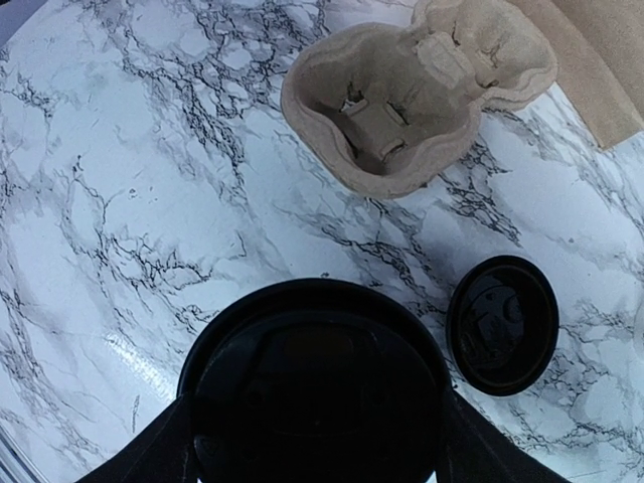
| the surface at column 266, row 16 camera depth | 25 cm. |
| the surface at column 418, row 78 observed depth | 20 cm. |
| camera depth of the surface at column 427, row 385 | 9 cm. |
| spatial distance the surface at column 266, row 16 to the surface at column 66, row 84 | 19 cm. |
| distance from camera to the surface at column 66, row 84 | 24 cm. |
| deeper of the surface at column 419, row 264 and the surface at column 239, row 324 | The surface at column 419, row 264. |
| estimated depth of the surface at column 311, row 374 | 9 cm. |
